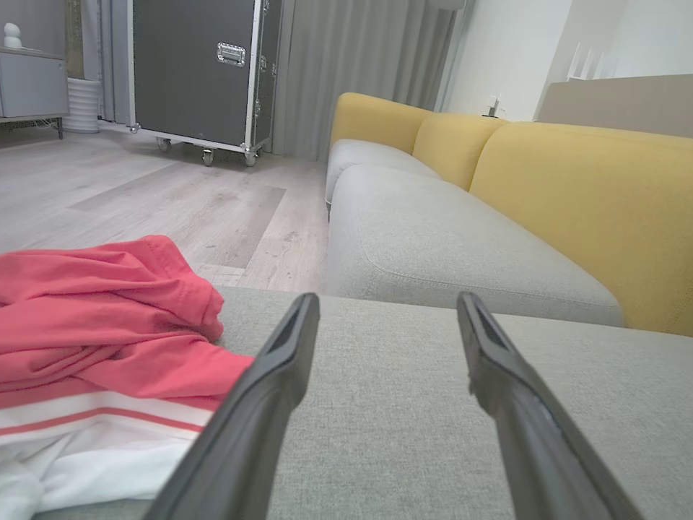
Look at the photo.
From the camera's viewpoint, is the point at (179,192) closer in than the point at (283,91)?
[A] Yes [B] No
[A]
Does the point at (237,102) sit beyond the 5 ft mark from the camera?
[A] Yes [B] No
[A]
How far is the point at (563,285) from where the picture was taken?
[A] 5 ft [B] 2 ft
[B]
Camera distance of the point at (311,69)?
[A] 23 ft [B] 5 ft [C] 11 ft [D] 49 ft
[C]
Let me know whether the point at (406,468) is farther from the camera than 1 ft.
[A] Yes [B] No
[B]
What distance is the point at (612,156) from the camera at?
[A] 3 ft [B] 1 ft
[A]
